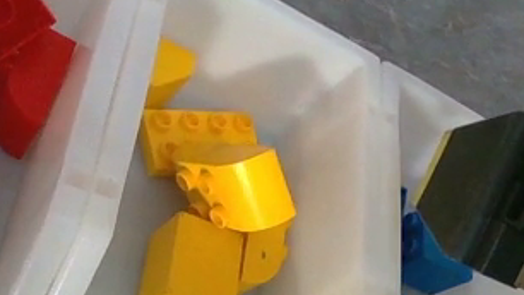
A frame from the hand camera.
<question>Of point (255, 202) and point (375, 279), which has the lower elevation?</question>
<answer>Point (255, 202).</answer>
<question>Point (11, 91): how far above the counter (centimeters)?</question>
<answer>3.5 cm.</answer>
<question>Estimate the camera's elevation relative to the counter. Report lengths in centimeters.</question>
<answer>26.8 cm.</answer>
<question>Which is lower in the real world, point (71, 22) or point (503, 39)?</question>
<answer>Point (503, 39).</answer>
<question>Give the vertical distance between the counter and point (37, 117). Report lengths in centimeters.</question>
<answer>3.5 cm.</answer>
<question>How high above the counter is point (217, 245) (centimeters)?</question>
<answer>3.6 cm.</answer>
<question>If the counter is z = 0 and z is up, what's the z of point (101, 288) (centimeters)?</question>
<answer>0.0 cm.</answer>
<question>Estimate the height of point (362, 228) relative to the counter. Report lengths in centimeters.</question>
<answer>7.8 cm.</answer>
